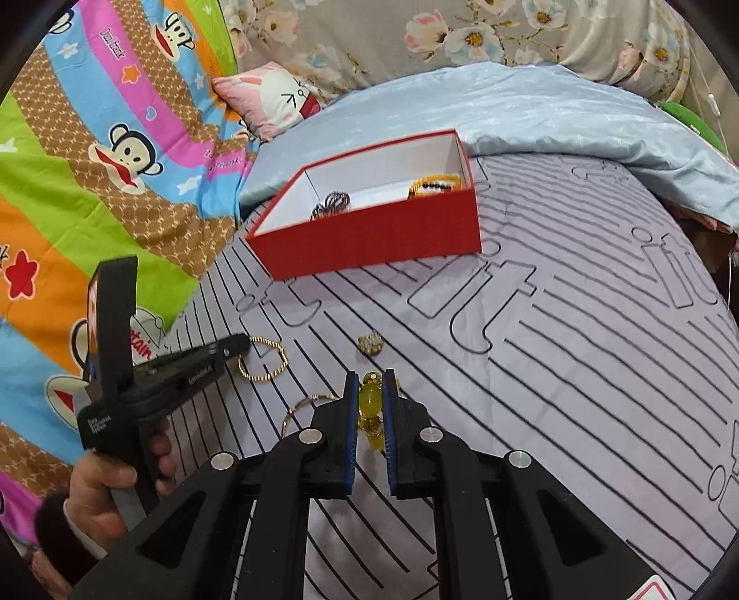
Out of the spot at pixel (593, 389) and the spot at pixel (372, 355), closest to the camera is the spot at pixel (593, 389).
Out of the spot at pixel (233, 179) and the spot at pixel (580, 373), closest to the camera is the spot at pixel (580, 373).
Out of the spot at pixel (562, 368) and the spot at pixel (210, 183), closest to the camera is the spot at pixel (562, 368).
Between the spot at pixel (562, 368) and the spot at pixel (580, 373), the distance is 0.6 in.
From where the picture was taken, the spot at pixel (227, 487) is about 2.0 in away.
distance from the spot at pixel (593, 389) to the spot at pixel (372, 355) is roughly 6.3 in
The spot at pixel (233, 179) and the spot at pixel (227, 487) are 25.1 in apart.
